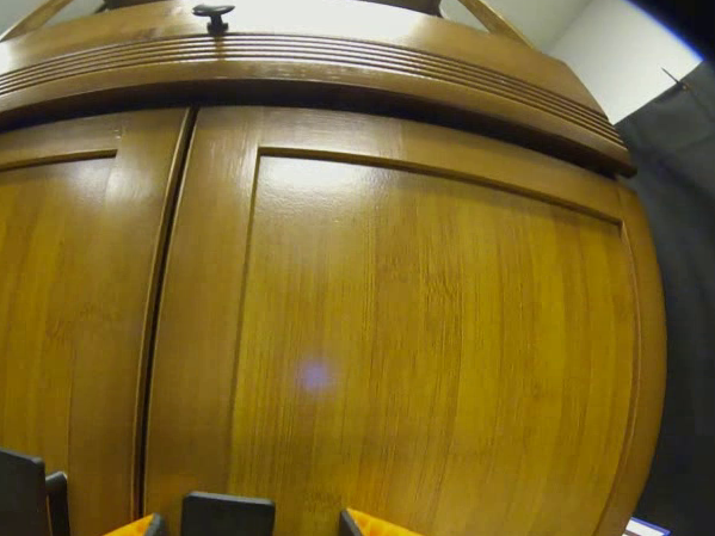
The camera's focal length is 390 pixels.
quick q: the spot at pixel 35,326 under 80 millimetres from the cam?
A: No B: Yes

A

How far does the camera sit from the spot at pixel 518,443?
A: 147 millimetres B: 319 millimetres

A

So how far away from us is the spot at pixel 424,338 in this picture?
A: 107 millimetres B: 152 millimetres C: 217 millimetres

B

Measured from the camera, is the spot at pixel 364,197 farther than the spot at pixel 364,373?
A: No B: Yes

B

